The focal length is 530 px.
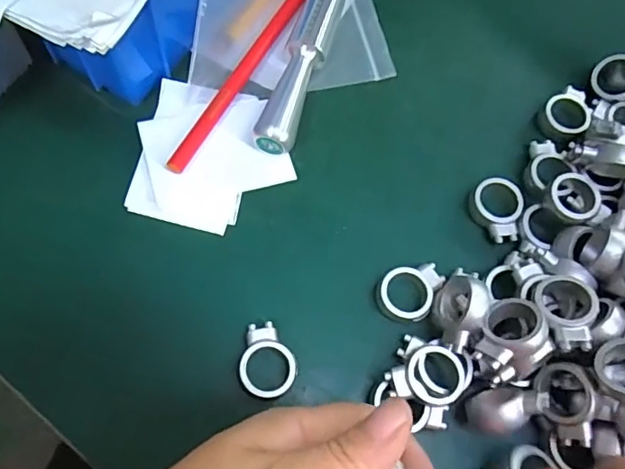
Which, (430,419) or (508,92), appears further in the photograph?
(508,92)

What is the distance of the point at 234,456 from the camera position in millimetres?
175

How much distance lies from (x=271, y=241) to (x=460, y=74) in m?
0.158

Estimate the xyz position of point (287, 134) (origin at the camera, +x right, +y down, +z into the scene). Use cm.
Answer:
(-1.3, -5.1, 27.5)

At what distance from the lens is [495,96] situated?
1.055ft

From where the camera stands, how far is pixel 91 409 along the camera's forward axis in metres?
0.240

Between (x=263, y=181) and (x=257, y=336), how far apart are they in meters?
0.083

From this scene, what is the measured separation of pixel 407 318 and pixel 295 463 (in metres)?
0.104

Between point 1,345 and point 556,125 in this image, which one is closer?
point 1,345

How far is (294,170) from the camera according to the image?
0.936ft

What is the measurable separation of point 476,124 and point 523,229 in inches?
2.78

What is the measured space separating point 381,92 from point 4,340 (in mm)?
237

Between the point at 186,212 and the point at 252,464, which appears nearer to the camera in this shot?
the point at 252,464

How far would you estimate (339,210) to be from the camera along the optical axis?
0.279 metres

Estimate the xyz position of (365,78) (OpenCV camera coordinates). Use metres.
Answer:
(0.030, -0.090, 0.310)

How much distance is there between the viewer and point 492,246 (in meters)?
0.282

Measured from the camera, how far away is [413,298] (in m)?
0.260

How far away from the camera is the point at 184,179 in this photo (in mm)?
270

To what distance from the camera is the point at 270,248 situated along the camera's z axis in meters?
0.270

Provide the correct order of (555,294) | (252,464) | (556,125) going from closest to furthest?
(252,464)
(555,294)
(556,125)

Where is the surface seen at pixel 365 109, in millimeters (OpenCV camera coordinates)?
(30, -71, 304)

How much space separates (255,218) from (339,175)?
5.1cm

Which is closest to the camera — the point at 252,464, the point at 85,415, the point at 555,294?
the point at 252,464
